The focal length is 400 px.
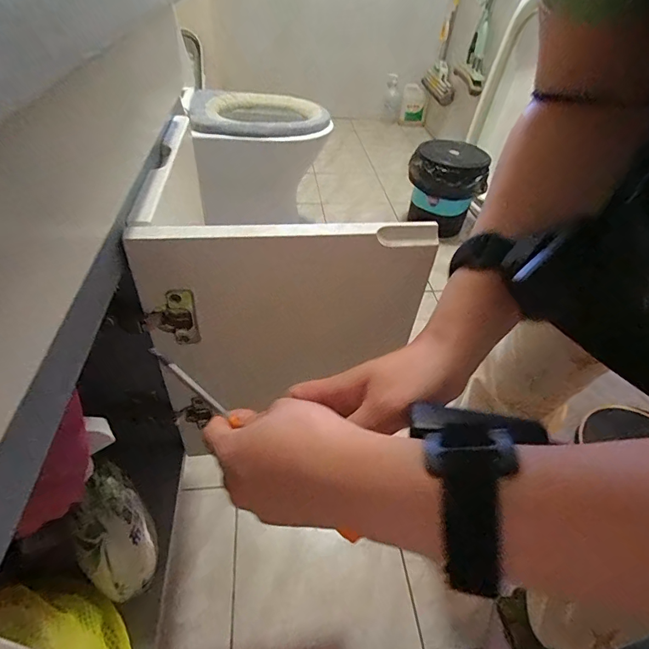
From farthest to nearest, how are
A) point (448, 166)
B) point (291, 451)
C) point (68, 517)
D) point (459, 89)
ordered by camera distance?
point (459, 89) > point (448, 166) > point (68, 517) > point (291, 451)

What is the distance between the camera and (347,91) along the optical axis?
1946 mm

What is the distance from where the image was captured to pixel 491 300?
25.9 centimetres

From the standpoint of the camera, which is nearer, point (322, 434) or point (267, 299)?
point (322, 434)

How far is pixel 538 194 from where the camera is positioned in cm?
28.2

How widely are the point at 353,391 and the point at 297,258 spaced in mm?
170

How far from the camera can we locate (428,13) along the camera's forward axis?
6.060 feet

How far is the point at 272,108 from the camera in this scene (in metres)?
1.158

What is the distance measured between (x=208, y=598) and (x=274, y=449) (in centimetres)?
58.2

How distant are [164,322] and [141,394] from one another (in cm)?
12.1

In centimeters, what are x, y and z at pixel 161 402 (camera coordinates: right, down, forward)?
(-17.5, 8.3, 43.2)

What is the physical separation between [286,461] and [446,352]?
0.390 feet

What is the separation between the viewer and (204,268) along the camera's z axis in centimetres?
35.8

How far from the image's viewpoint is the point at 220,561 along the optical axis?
0.672 m

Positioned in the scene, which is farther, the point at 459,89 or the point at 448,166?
the point at 459,89

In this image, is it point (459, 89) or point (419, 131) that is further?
point (419, 131)

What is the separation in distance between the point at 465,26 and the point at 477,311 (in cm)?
181.7

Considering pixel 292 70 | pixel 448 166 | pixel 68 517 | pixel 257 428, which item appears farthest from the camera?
pixel 292 70

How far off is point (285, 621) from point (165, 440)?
364 millimetres

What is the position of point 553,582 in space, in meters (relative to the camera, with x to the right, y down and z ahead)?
(0.081, 0.092, 0.143)

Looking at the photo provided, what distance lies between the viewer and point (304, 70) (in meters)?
1.822

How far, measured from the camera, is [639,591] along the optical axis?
0.131m

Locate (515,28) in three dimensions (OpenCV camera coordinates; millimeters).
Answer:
(594, -922, 1250)
